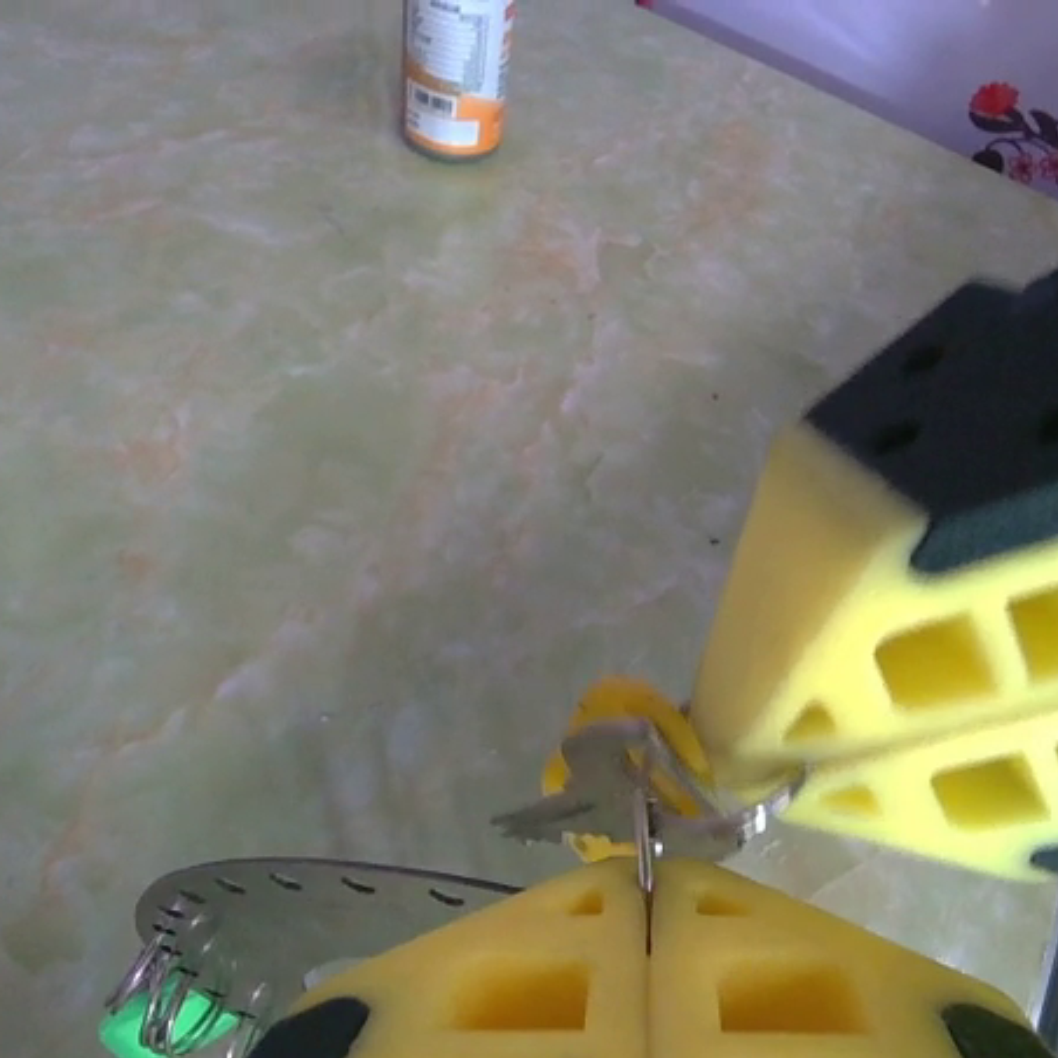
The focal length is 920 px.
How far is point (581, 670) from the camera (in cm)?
31.2
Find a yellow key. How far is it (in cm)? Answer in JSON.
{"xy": [619, 698], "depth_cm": 11.3}
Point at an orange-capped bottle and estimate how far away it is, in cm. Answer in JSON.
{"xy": [457, 71], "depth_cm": 44.9}
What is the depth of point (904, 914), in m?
0.282
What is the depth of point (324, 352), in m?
0.380
